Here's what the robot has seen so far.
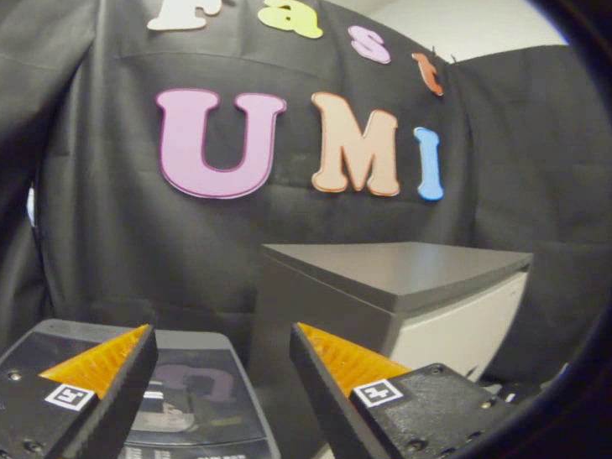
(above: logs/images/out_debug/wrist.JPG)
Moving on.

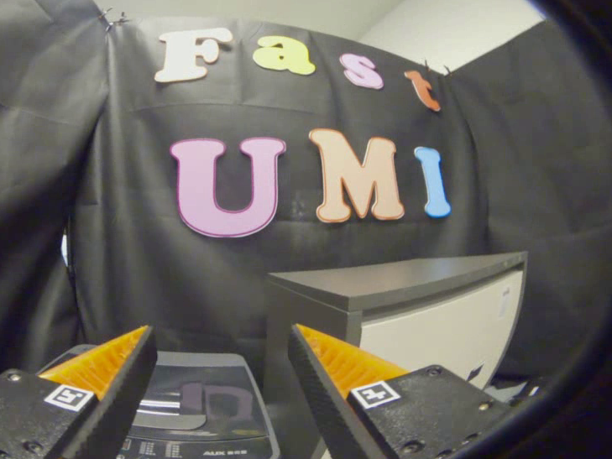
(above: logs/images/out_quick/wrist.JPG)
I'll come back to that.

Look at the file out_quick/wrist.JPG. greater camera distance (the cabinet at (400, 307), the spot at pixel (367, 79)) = The spot at pixel (367, 79).
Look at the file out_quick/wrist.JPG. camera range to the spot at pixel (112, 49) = 55.6 centimetres.
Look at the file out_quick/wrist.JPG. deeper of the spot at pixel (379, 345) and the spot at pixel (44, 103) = The spot at pixel (44, 103).
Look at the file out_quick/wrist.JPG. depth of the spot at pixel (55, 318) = 38.4 centimetres.
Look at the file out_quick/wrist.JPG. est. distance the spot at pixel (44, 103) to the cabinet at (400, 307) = 79.9 centimetres.
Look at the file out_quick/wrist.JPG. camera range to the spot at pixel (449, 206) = 97.4 centimetres.
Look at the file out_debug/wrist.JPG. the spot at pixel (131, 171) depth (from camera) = 50.9 centimetres.
